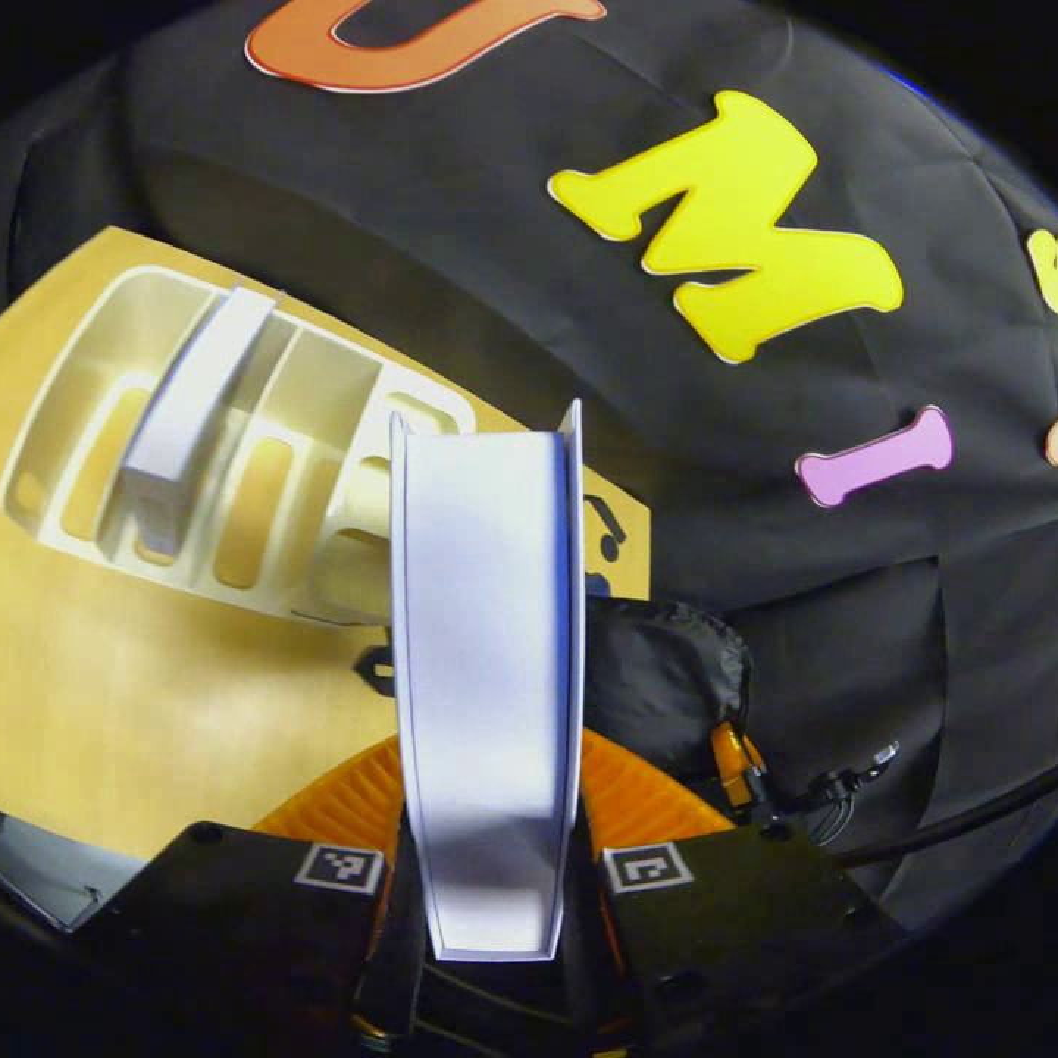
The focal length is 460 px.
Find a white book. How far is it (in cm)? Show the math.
Pixel: (488, 647)
Opposite edges: (394, 683), (583, 682)
Size in the image = √((583 - 394)² + (683 - 682)²) = 189 px
Real size ≈ 4.1 cm
Distance from the camera = focal length · real size / size in the image = 460 · 4.1 / 189 = 10.0 cm
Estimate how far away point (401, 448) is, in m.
0.098
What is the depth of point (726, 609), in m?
0.864
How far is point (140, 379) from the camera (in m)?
0.347
